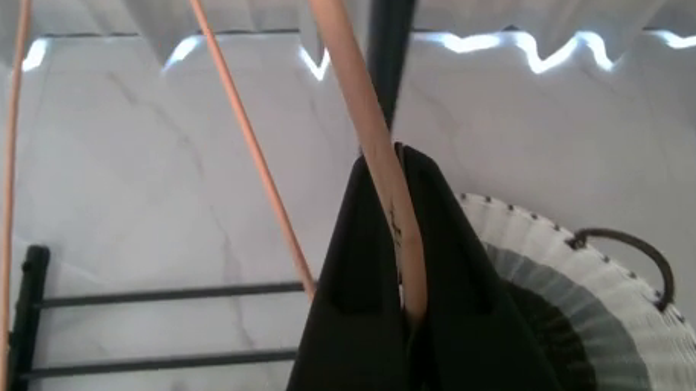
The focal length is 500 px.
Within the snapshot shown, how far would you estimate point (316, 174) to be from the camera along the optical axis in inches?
47.17

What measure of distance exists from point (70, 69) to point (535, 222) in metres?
1.213

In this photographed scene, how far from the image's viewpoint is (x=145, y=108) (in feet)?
4.098

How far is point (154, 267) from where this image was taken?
43.97 inches

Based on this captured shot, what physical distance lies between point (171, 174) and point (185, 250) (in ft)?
0.640

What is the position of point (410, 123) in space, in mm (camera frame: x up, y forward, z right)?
(183, 1247, 158)

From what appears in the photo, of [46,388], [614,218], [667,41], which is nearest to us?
[46,388]

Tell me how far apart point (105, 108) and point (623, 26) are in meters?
1.340

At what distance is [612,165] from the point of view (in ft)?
3.995

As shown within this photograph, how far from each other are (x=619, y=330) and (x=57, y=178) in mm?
1224

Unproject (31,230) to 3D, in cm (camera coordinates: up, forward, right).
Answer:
(-8.0, 114.0, -73.4)

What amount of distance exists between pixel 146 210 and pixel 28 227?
0.899 ft

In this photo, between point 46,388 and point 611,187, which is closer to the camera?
point 46,388

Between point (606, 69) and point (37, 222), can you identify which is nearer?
point (37, 222)

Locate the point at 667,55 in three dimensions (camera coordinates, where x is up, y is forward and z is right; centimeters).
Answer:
(38.6, 132.6, 87.9)

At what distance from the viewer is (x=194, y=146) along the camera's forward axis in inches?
47.94

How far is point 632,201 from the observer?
1.187 metres

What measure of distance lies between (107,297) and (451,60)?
40.15 inches

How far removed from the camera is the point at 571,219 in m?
1.169

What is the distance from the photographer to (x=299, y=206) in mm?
1169

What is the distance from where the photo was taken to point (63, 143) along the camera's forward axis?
3.980 ft

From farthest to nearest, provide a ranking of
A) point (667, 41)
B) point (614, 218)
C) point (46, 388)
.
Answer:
point (667, 41) → point (614, 218) → point (46, 388)

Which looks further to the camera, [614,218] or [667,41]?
[667,41]
